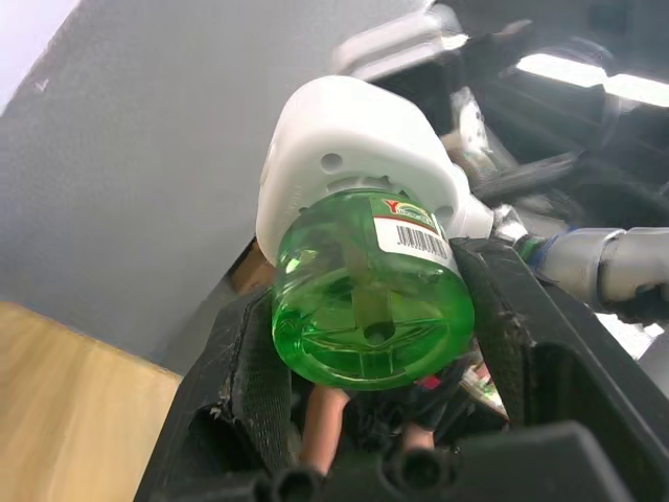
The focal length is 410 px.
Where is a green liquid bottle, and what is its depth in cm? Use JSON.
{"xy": [374, 311], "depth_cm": 8.4}
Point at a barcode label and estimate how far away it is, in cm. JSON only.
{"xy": [405, 237], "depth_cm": 8.2}
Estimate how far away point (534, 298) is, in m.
0.070
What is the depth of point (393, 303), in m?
0.083
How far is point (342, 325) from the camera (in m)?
0.085
